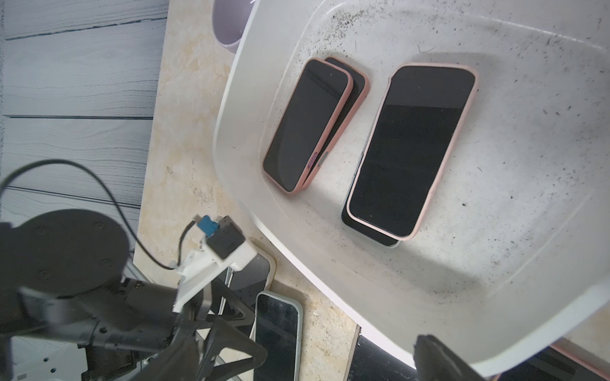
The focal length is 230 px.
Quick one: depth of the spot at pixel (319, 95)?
29.1 centimetres.
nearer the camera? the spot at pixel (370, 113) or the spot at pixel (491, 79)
The spot at pixel (491, 79).
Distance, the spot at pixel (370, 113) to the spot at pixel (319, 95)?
6.8 centimetres.
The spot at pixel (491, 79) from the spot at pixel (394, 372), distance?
27.6 centimetres.
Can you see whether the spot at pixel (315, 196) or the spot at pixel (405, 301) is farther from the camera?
The spot at pixel (315, 196).
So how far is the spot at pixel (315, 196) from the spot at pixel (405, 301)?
15.1 centimetres.
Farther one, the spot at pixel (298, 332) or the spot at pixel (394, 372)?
The spot at pixel (298, 332).
